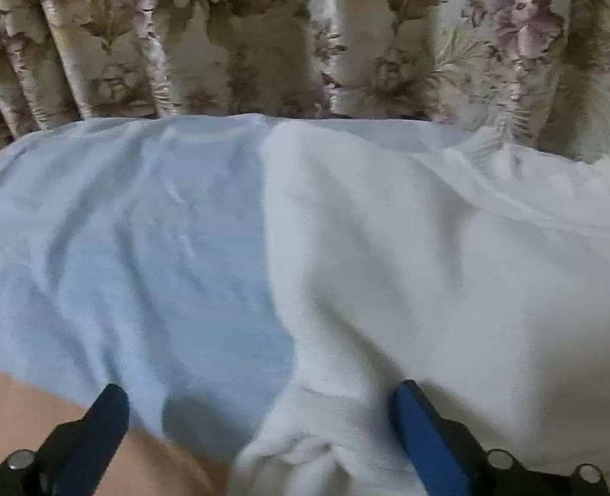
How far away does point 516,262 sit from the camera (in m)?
0.151

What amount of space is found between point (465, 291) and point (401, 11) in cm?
40.9

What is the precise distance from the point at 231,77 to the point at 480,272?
1.385ft

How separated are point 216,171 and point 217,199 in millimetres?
28

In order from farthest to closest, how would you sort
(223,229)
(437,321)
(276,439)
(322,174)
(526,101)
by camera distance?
1. (526,101)
2. (223,229)
3. (322,174)
4. (437,321)
5. (276,439)

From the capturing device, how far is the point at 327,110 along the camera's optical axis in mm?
471

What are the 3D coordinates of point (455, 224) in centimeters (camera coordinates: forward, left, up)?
(16.3, -7.2, 1.2)

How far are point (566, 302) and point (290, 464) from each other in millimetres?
139

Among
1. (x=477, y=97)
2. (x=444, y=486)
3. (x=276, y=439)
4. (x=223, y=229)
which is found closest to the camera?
(x=444, y=486)

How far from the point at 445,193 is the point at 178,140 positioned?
182mm

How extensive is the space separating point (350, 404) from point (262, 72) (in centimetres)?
49.3

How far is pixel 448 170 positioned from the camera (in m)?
0.205

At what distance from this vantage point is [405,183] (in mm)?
165

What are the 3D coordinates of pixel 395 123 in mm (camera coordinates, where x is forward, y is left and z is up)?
(260, -71, 95)

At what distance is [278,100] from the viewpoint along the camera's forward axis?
0.532 m

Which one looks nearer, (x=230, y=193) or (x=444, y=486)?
(x=444, y=486)

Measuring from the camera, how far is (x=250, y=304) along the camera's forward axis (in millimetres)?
150

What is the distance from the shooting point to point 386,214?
154 millimetres

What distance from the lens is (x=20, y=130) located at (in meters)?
0.462

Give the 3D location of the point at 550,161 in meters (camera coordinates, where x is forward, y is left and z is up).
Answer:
(0.239, -0.200, 0.073)

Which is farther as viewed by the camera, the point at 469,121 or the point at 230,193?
the point at 469,121

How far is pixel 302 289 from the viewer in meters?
0.131

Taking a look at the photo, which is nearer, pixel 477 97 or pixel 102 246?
pixel 102 246
